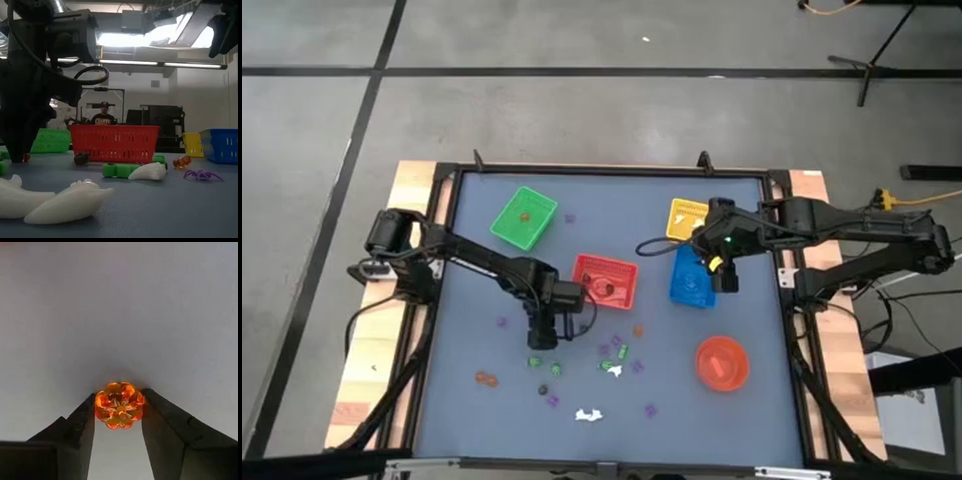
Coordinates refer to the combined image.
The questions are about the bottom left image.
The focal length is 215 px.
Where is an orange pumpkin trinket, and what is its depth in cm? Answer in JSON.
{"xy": [119, 404], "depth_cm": 9.8}
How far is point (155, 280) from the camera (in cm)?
8.6
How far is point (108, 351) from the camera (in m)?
0.10
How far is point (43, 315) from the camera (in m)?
0.09
